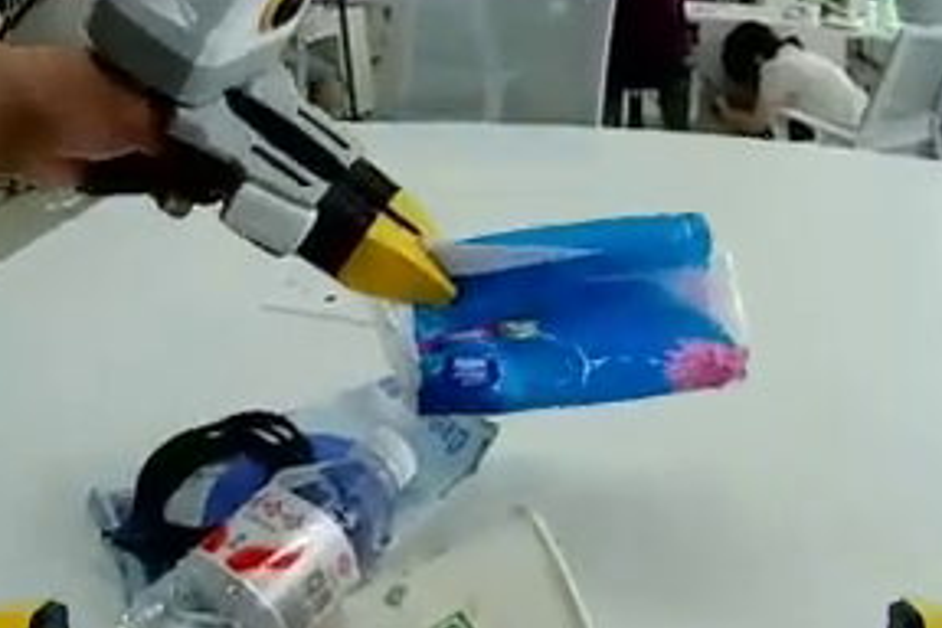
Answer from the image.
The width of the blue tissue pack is 7.5 cm.
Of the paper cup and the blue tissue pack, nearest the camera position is the paper cup.
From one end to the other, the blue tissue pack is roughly 14.0 cm.
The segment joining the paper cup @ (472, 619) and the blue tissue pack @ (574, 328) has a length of 12.2 cm.
